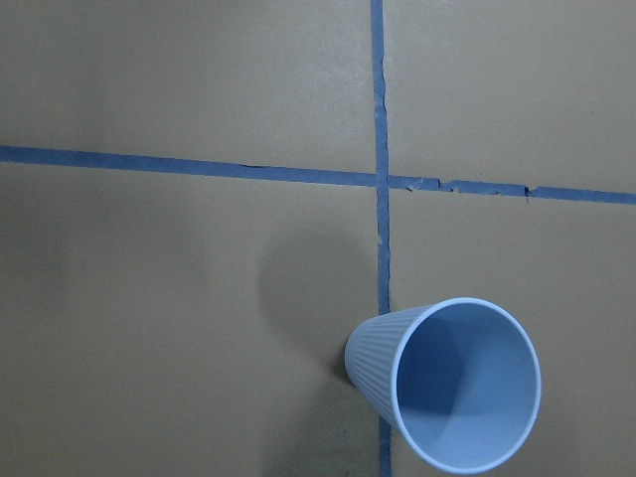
Need depth of point (239, 16) from the camera.
Answer:
~0.328 m
From point (597, 41), how far is point (239, 16)?
Answer:
~0.320 m
From this vantage point, how far off is point (440, 204)?
Answer:
~0.353 m
Find the depth of point (10, 188).
Answer:
~0.277 m
distance camera point (597, 41)
Answer:
~0.414 m
